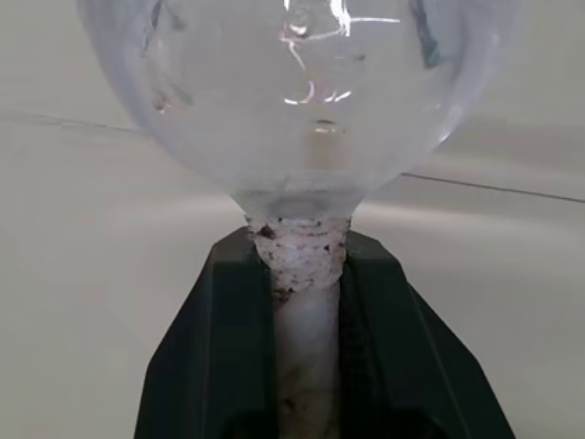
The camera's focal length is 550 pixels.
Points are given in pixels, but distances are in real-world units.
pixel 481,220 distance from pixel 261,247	5.0in
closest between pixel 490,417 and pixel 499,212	pixel 490,417
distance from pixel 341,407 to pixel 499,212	5.1in
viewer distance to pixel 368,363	2.6in
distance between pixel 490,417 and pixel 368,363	0.6in
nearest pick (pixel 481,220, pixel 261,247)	pixel 261,247
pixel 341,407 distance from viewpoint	3.0in
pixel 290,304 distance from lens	2.9in
